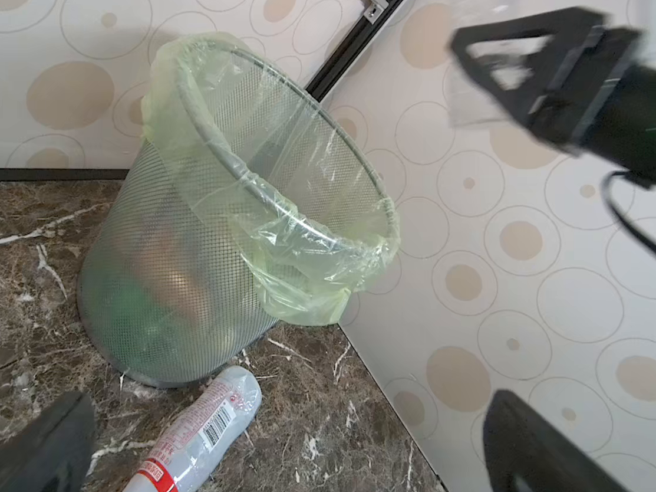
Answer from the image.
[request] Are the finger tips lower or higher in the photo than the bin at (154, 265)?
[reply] lower
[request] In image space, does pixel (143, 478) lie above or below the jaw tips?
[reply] below
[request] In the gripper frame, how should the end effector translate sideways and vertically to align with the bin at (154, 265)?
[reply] left by 0.11 metres and down by 0.13 metres
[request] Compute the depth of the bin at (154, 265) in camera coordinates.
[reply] 0.35 metres
